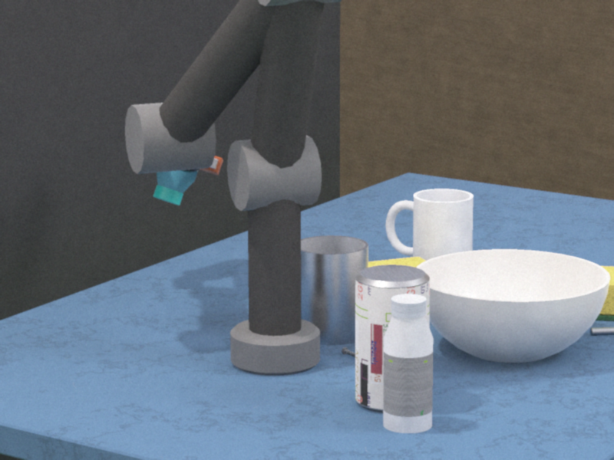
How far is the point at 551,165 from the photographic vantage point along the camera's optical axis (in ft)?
18.019

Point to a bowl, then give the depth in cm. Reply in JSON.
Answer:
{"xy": [513, 320], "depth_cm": 190.8}

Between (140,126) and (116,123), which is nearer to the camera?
(140,126)

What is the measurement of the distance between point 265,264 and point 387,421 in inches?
8.69

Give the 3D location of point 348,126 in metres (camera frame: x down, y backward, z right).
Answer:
(-0.308, -6.125, 0.125)

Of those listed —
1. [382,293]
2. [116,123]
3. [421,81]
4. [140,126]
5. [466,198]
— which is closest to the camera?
[382,293]

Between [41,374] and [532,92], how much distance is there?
3.699 meters

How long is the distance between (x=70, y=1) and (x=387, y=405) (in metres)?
0.756

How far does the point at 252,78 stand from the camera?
8.686 ft

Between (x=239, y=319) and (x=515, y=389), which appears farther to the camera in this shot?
(x=239, y=319)

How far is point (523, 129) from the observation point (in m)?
5.554

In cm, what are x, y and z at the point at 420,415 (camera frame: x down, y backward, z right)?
(16.0, -177.8, 9.8)

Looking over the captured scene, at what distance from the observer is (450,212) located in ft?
7.313

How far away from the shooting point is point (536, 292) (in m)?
2.072

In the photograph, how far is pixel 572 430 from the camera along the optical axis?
5.857ft

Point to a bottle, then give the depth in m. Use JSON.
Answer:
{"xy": [407, 367], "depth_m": 1.765}

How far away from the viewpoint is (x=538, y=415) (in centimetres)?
182.2

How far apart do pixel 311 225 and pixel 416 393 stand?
746 millimetres

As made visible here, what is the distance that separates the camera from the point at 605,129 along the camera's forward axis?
5.317m
